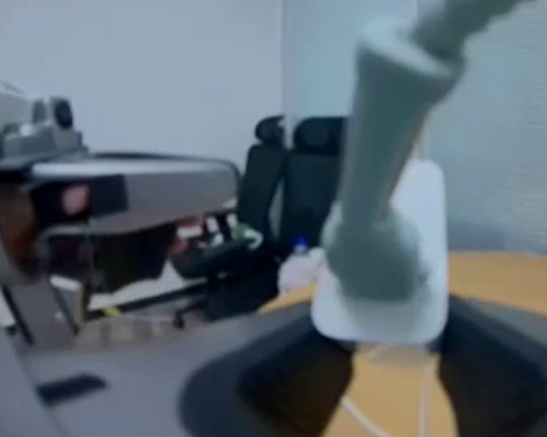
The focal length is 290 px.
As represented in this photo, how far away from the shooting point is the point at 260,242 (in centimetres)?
170.5

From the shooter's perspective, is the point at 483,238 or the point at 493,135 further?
the point at 483,238

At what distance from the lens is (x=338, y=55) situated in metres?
1.234

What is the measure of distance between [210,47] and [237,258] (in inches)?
49.66

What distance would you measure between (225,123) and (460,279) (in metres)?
1.681

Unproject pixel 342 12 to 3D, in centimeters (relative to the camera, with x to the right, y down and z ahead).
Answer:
(25.7, -94.9, 114.1)

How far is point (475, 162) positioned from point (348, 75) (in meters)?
0.736

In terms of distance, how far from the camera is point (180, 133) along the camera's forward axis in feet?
6.011

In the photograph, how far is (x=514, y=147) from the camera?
1.985 feet

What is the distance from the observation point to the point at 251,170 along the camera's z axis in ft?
6.119

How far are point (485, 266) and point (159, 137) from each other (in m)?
1.789

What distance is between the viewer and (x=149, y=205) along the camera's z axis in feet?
0.480

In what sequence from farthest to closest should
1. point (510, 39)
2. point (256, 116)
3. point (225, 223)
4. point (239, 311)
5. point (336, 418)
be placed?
point (256, 116) > point (225, 223) > point (239, 311) > point (510, 39) > point (336, 418)

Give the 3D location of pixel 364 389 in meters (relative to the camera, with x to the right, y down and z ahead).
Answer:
(0.108, 0.243, 0.387)

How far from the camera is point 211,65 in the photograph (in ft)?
5.796

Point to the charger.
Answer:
(393, 233)

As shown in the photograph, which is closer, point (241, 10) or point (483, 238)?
point (483, 238)

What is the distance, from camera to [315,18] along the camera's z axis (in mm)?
1337
